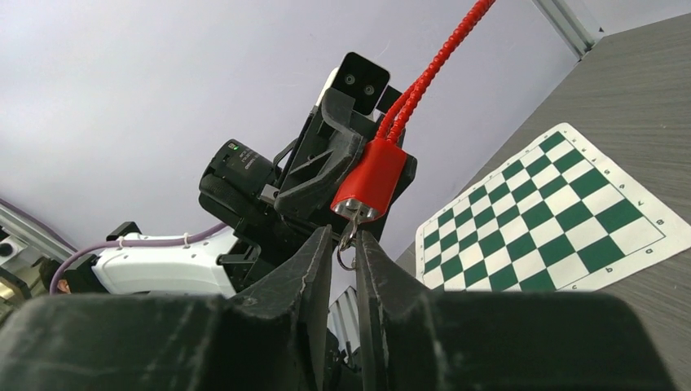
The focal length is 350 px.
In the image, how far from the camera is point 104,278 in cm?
39.9

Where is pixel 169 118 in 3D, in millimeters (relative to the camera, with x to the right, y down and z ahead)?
(-340, -150, 671)

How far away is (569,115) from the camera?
59.1 cm

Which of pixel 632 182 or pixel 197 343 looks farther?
pixel 632 182

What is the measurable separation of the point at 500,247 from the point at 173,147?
61.1 centimetres

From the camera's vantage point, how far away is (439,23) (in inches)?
27.81

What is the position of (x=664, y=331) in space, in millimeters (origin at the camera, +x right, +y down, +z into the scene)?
(259, 110, 285)

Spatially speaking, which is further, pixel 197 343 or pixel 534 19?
pixel 534 19

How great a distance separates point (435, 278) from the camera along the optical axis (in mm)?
570

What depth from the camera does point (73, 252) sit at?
68.3 centimetres

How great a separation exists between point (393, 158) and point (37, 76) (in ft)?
2.52

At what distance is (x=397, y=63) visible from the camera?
0.71 meters

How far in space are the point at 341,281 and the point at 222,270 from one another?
49.1cm

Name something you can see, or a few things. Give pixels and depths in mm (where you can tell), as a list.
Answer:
- lock (367, 181): 144 mm
- small silver key (351, 230)

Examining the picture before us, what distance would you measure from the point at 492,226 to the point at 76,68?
0.77 meters

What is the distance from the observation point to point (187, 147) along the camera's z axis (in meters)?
0.69

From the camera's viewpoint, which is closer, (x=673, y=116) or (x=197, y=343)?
(x=197, y=343)

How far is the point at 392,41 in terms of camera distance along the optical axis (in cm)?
70.0
